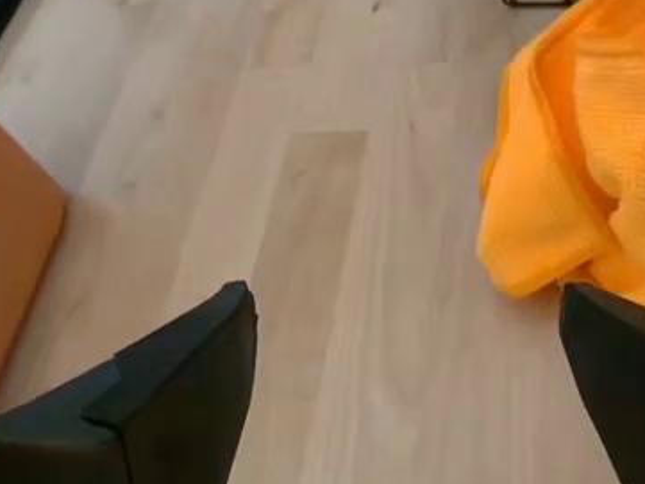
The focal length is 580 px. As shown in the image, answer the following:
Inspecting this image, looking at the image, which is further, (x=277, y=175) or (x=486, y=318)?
(x=277, y=175)

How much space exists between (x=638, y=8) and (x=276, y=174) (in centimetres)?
19.6

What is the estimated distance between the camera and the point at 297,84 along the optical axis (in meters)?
0.351

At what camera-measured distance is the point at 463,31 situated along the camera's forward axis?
324 millimetres

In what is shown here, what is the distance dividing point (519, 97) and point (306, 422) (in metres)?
0.162

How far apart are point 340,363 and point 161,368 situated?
196 millimetres

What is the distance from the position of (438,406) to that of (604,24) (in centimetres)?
16.0

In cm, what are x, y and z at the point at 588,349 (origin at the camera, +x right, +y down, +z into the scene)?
(4.5, 1.8, 9.5)

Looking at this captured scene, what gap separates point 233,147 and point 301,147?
45 millimetres

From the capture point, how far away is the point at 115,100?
407 mm

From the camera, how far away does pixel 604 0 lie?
19.6 centimetres

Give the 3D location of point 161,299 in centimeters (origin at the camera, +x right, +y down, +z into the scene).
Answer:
(-8.5, 3.0, 31.6)

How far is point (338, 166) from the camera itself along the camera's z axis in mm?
312

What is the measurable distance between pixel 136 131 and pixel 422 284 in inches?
8.87

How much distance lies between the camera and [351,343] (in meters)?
0.265

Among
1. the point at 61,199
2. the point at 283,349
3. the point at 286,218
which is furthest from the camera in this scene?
the point at 61,199

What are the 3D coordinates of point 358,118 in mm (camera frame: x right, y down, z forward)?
(20, -69, 323)

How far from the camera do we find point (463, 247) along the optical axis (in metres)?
0.267

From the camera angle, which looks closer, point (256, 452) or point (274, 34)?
point (256, 452)

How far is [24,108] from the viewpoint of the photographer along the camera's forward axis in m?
0.441

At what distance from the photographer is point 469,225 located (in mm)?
270

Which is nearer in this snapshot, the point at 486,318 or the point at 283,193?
the point at 486,318

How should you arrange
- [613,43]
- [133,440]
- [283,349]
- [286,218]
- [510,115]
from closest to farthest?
[133,440], [613,43], [510,115], [283,349], [286,218]
